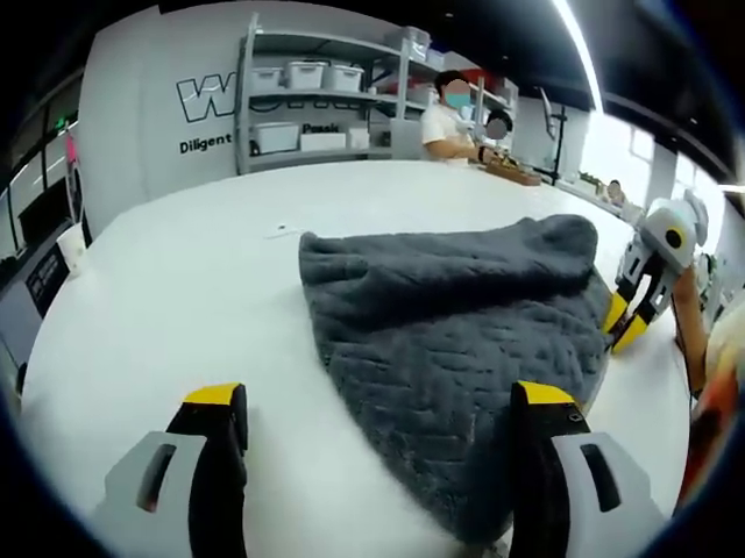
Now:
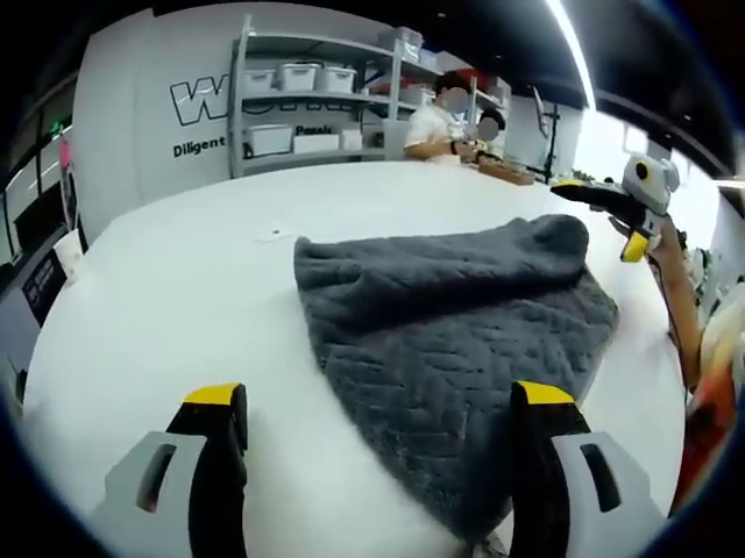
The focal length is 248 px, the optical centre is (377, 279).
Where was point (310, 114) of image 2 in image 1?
[317, 112]
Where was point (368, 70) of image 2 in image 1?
[375, 69]
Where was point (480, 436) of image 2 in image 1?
[487, 438]
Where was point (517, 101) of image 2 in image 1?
[524, 102]
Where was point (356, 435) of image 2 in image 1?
[360, 436]
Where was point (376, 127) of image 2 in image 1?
[383, 126]
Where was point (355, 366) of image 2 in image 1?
[361, 365]
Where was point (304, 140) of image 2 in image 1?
[311, 138]
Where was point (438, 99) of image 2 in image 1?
[442, 98]
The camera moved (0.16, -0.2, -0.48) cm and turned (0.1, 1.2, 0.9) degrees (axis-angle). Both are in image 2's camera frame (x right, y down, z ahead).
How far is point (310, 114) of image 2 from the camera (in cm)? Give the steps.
Same point in image 1: (317, 112)
Lens distortion: too large to triangulate
Depth: about 212.4 cm
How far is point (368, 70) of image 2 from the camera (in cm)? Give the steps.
Same point in image 1: (375, 69)
Lens distortion: too large to triangulate
Depth: about 215.2 cm
